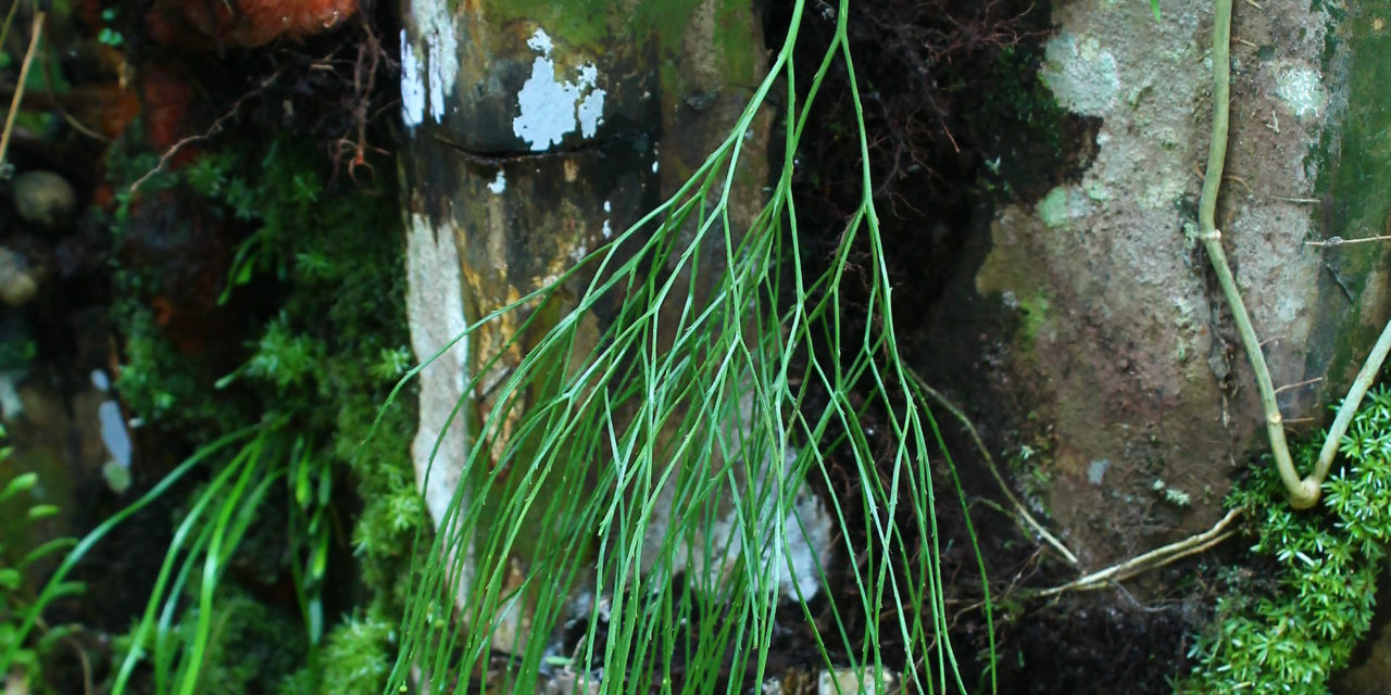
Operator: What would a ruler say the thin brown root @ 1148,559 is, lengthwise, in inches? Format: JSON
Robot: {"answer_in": 3}
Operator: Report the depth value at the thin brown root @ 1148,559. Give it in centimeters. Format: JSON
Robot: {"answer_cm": 48}
